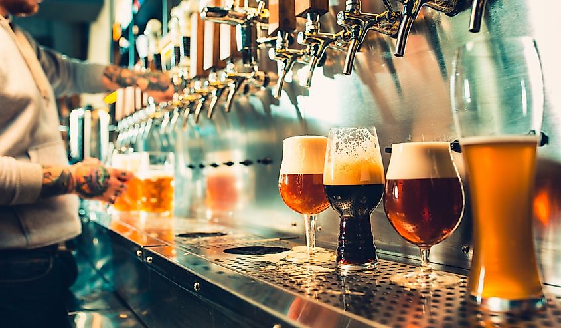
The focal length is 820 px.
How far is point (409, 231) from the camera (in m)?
0.773
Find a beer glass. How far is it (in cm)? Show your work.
Location: (500, 167)
Endpoints: (496, 41), (508, 311)
Apparent size = sqrt((508 - 496)**2 + (311 - 41)**2) = 270 px
True size ~ 22.5 cm
Distance from the camera = focal length * true size / apparent size = 820 * 22.5 / 270 = 68.3 cm
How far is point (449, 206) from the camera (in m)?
0.767
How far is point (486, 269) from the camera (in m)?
0.690
